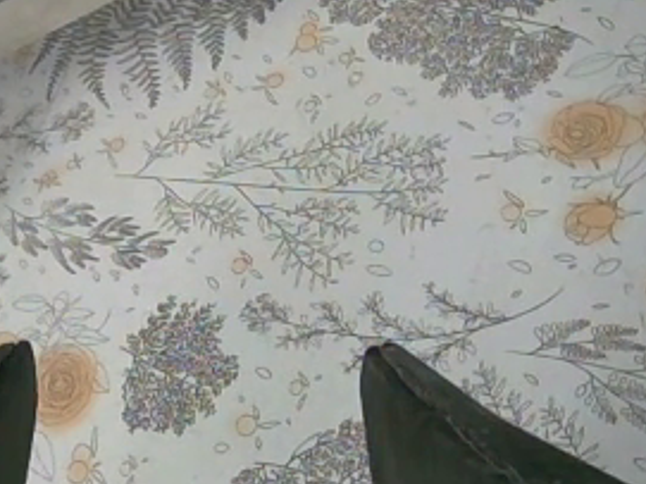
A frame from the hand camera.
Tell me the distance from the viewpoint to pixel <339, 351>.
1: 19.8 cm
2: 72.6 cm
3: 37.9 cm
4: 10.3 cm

3

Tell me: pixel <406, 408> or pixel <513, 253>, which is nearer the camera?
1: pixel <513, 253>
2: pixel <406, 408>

2

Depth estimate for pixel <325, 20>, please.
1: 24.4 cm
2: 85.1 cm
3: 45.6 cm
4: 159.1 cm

3

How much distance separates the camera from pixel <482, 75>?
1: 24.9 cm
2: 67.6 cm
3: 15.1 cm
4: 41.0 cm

4

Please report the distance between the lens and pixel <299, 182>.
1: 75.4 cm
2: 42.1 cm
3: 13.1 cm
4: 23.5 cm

2

